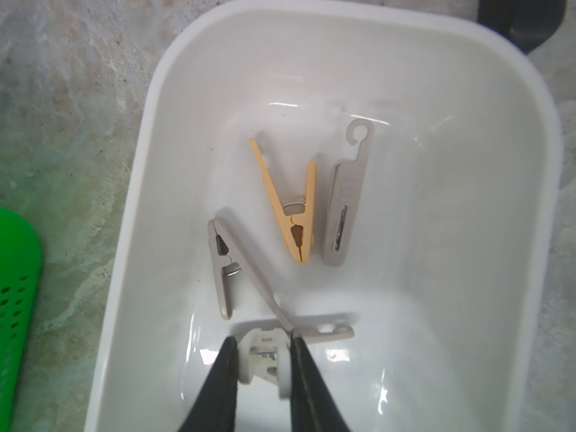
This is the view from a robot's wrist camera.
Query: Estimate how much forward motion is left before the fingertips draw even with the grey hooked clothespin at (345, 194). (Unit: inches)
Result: approx. 2.7 in
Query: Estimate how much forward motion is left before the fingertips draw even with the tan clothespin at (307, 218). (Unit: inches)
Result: approx. 2.8 in
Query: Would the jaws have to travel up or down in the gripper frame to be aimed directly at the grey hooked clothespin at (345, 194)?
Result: up
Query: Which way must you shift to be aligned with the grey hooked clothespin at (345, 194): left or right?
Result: right
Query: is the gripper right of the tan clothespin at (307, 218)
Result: no
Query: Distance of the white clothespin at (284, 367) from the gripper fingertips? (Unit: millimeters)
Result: approx. 10 mm
